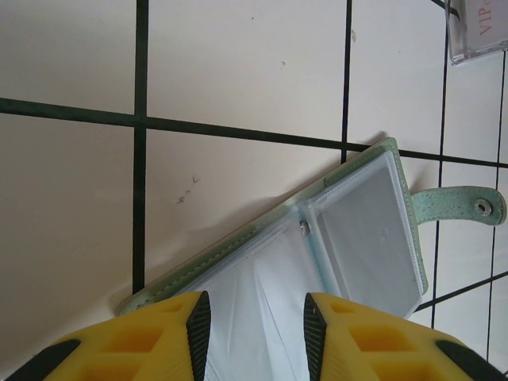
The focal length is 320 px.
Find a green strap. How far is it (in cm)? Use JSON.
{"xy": [479, 204], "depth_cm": 17.3}
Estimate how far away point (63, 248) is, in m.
0.092
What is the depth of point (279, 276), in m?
0.138
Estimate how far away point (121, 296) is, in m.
0.102
